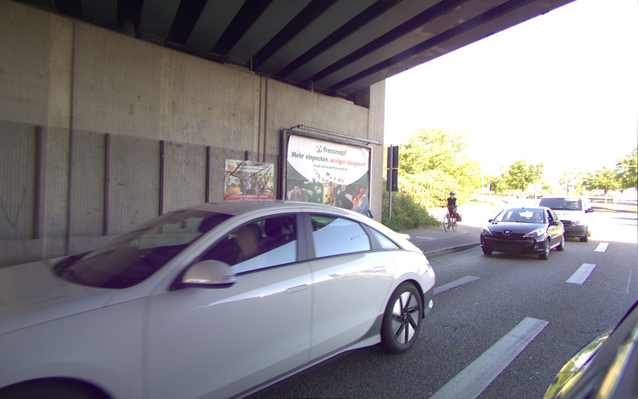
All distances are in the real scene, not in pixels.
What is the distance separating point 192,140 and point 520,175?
54.7 meters

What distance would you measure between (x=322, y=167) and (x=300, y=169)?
88cm

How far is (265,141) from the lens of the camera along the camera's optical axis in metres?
9.17

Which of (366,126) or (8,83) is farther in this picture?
(366,126)

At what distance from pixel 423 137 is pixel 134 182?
65384 mm

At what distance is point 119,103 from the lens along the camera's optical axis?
6.88 m

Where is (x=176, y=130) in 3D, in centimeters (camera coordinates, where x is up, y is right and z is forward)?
(145, -319, 763)

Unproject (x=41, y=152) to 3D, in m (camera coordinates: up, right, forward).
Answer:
(0.76, -5.02, 6.07)

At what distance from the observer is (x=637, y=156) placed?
4427 cm

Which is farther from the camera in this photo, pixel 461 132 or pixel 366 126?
pixel 461 132

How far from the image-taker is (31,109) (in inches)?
235

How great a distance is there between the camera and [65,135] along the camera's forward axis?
6325 mm

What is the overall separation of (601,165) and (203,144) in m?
73.1

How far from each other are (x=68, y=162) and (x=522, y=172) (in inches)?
2297

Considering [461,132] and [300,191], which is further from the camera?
[461,132]

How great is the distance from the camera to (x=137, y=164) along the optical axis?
279 inches

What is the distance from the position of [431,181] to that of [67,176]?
46978 millimetres

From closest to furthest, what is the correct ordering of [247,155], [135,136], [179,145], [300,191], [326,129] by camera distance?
[135,136] → [179,145] → [247,155] → [300,191] → [326,129]

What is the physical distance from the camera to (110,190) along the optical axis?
6.75m

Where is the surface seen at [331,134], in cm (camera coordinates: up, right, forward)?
(191, 55, 1074)

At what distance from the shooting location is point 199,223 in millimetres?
2431

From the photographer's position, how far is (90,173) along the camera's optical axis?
21.5 ft

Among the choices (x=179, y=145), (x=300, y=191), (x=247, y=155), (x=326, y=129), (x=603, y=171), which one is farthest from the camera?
(x=603, y=171)
